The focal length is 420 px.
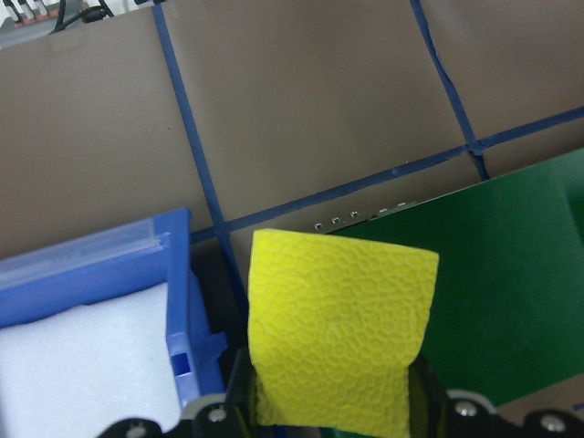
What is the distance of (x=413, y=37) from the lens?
1.313 feet

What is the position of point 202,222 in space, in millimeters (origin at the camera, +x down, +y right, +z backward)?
(2, -82, -370)

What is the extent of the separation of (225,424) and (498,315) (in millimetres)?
242

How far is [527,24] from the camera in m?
0.402

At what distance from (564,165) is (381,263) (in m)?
0.252

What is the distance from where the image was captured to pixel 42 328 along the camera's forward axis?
33.0 cm

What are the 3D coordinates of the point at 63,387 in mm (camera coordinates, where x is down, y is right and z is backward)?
(129, -178, -323)

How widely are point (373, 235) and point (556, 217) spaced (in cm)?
13.1

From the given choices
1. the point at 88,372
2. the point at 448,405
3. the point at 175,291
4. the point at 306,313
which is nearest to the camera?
the point at 448,405

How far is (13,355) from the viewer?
327 millimetres

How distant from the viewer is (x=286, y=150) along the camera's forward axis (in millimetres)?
378

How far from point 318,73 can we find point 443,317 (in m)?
0.241

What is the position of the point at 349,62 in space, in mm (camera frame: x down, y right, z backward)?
(-147, 51, -395)

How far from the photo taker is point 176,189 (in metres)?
0.373

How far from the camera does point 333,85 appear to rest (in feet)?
1.279

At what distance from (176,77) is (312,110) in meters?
0.131

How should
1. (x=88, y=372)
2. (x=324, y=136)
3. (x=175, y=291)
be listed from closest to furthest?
1. (x=175, y=291)
2. (x=88, y=372)
3. (x=324, y=136)

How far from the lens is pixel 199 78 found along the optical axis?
393 millimetres

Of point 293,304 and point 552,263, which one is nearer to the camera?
point 293,304

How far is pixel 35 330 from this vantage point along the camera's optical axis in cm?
32.9

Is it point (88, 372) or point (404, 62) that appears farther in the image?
point (404, 62)

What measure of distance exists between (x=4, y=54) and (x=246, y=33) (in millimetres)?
231

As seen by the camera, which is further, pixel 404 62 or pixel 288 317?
pixel 404 62
